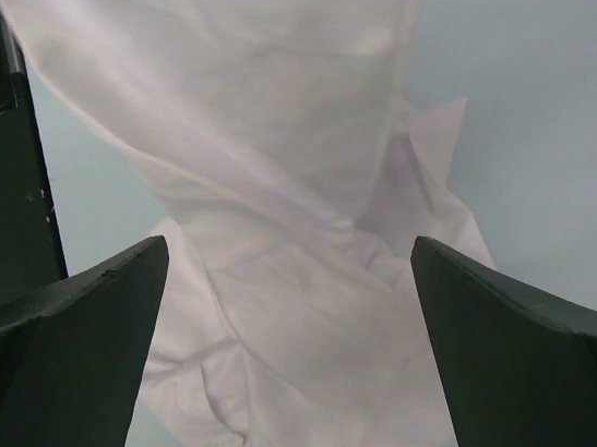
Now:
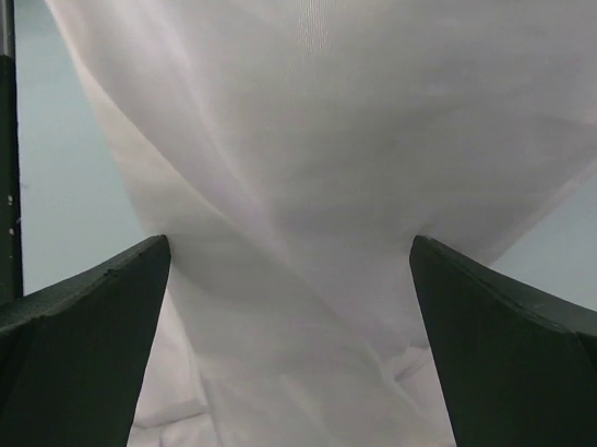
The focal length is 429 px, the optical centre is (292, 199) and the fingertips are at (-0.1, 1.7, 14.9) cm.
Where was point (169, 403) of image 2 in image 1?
[203, 339]
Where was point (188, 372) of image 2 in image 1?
[215, 314]
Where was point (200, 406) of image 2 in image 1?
[231, 339]
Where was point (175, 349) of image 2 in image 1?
[201, 295]
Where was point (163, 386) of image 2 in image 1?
[196, 326]
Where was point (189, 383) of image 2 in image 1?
[218, 322]
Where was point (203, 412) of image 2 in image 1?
[234, 341]
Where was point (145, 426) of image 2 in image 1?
[184, 361]
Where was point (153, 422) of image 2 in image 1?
[191, 357]
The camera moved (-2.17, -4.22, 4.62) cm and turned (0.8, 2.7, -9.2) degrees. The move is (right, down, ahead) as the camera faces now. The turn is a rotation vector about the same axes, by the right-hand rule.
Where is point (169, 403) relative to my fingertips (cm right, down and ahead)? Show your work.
Same point in image 1: (203, 339)
Lens distortion: small
With the camera's turn undone = (203, 339) rotated by (-0.8, -2.7, 9.2) degrees = (159, 329)
Shift in y = 329 − 403 = -74 px
Pixels from centre = 329 − 199 = 130 px
Depth = (focal length × move down − pixels from centre × move ahead) / shift = (429 × (-4.22) − 130 × 4.62) / (-74) = (-1810.38 − 600.6) / (-74) = -2410.98 / (-74) = 32.6 cm
Right of the camera ≈ -9.4 cm
Down from the camera ≈ 15.8 cm
From the fingertips = (right, down, depth) − fingertips = (-9.4, 15.8, 32.6) − (-0.1, 1.7, 14.9) = (-9.3, 14.1, 17.7) cm
Is that point where the fingertips would close? no
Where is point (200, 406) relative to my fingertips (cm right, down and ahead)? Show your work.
Same point in image 1: (231, 339)
Lens distortion: small
With the camera's turn undone = (231, 339) rotated by (-0.8, -2.7, 9.2) degrees = (188, 334)
Shift in y = 334 − 406 = -72 px
Pixels from centre = 334 − 199 = 135 px
Depth = (focal length × move down − pixels from centre × move ahead) / shift = (429 × (-4.22) − 135 × 4.62) / (-72) = (-1810.38 − 623.7) / (-72) = -2434.08 / (-72) = 33.8 cm
Right of the camera ≈ -7.3 cm
Down from the camera ≈ 16.5 cm
From the fingertips = (right, down, depth) − fingertips = (-7.3, 16.5, 33.8) − (-0.1, 1.7, 14.9) = (-7.2, 14.8, 18.9) cm
Is that point where the fingertips would close? no
